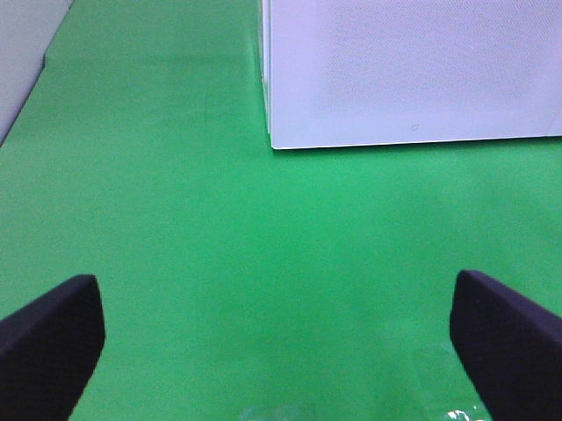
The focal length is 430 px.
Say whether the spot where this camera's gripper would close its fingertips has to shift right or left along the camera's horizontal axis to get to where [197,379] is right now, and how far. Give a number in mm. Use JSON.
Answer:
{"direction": "left", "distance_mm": 69}

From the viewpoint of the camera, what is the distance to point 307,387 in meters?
0.362

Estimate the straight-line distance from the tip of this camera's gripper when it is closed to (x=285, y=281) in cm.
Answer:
31.9

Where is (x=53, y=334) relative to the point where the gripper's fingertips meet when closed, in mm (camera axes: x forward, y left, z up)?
(-25, 49, 0)

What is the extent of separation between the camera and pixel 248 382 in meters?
0.366

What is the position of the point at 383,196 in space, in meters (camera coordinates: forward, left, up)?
(0.513, -0.123, -0.005)

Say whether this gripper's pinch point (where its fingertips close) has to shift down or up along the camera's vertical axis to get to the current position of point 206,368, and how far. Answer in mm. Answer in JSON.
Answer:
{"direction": "down", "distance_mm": 121}

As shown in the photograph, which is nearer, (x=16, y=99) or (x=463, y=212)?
(x=463, y=212)

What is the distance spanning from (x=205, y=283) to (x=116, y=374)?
0.109 metres

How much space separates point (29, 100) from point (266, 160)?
0.389 m

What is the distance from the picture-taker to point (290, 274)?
0.439 meters

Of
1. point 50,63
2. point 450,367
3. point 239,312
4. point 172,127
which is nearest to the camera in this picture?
point 450,367

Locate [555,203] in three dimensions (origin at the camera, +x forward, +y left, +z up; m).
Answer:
(0.501, -0.316, -0.013)

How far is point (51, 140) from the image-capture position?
593 millimetres

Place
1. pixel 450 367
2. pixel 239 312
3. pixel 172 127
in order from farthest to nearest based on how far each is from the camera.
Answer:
pixel 172 127 > pixel 239 312 > pixel 450 367

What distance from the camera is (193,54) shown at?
75.0cm

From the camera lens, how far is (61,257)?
45.8 centimetres

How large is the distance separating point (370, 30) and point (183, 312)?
1.091 feet

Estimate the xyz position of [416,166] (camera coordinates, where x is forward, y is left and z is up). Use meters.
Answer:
(0.547, -0.173, 0.032)

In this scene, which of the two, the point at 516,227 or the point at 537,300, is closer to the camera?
the point at 537,300

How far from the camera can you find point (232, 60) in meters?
0.734

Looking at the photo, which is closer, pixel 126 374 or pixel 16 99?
pixel 126 374

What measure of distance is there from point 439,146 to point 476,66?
0.120 metres

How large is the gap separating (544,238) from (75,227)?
50.9 centimetres

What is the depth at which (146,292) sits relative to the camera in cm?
42.8

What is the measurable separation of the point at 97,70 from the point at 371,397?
2.086 ft

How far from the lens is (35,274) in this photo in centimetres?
44.2
